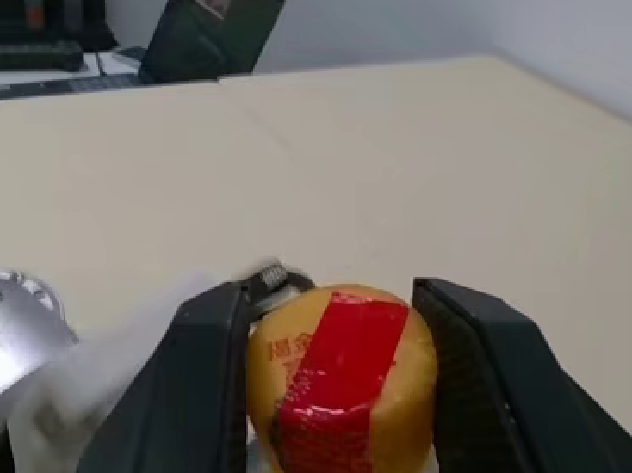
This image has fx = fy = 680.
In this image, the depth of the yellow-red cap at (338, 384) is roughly 8.3 centimetres.
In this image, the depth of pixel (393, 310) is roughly 9.3 centimetres.
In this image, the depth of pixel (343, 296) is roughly 9.5 centimetres.
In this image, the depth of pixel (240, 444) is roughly 7.3 centimetres.
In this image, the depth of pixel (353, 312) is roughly 9.2 centimetres.
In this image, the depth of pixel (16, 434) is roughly 16.0 centimetres.
